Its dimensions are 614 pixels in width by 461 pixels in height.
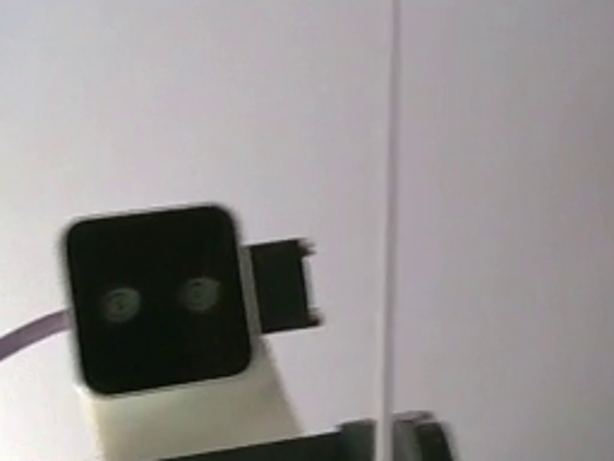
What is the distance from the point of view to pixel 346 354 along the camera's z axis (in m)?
0.761

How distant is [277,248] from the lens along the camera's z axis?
22.8cm

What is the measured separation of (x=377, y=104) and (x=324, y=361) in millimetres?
217

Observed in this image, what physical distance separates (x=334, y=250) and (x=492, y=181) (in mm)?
144

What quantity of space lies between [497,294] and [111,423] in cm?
58.7

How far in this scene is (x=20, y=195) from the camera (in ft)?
2.535

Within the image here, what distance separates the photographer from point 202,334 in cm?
22.1

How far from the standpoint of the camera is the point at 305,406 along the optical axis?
2.477 ft

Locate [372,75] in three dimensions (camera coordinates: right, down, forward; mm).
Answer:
(56, -127, 791)

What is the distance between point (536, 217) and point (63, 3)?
426 mm

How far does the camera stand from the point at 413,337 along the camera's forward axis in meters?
0.763

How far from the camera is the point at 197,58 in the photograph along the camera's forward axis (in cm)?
79.1

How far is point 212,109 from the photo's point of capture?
0.785 meters

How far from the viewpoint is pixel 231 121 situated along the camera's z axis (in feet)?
2.573

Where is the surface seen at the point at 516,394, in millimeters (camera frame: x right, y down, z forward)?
(174, 136, 756)

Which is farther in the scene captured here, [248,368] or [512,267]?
[512,267]

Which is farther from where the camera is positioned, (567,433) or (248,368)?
(567,433)

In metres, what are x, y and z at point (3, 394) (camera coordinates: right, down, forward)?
(-0.235, 0.128, 0.730)

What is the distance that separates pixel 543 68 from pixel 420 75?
104 mm

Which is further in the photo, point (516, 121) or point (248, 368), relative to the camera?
point (516, 121)
